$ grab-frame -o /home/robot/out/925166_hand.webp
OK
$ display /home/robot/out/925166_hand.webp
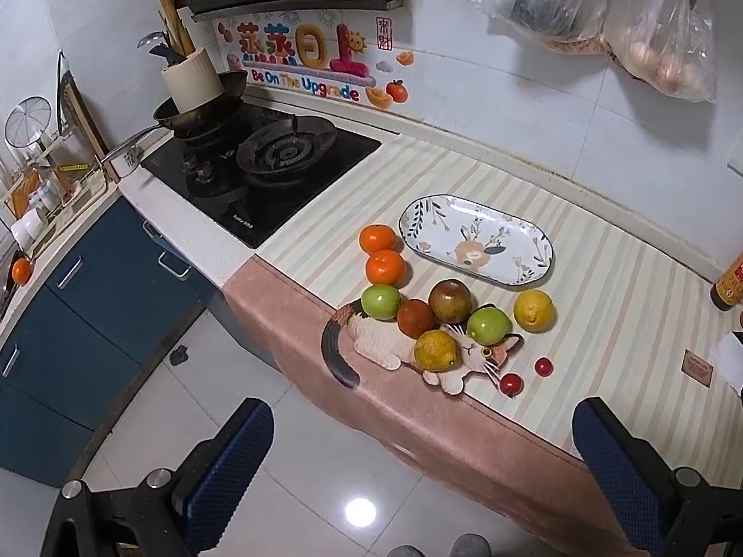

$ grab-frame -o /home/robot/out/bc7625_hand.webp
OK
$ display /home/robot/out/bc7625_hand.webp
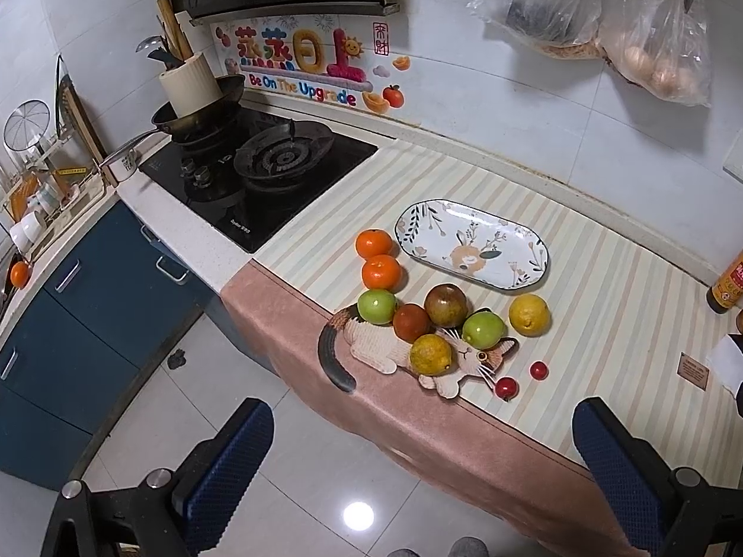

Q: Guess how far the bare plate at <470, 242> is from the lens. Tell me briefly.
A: Estimated at 0.653 meters.
